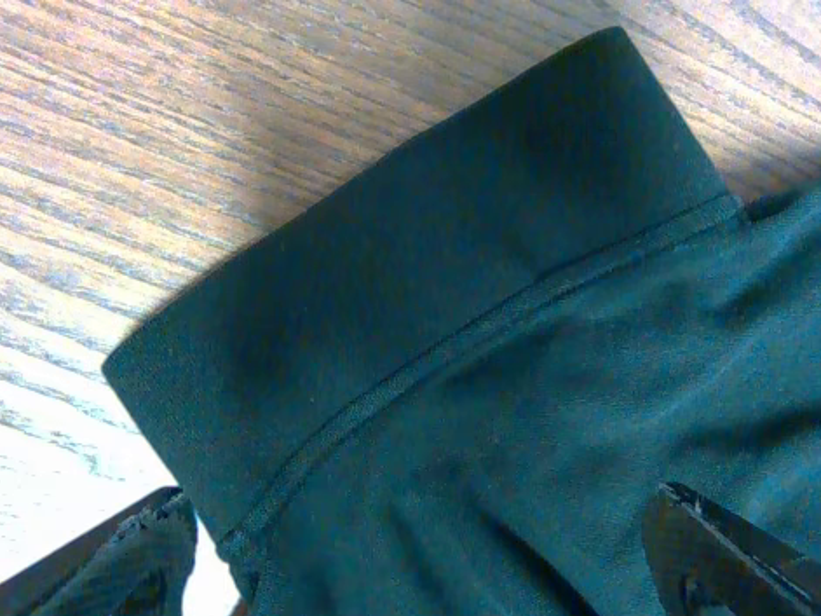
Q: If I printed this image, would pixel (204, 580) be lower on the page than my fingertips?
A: Yes
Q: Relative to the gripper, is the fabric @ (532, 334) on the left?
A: No
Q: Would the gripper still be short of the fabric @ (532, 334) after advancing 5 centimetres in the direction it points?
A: Yes
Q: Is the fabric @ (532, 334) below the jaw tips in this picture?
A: No
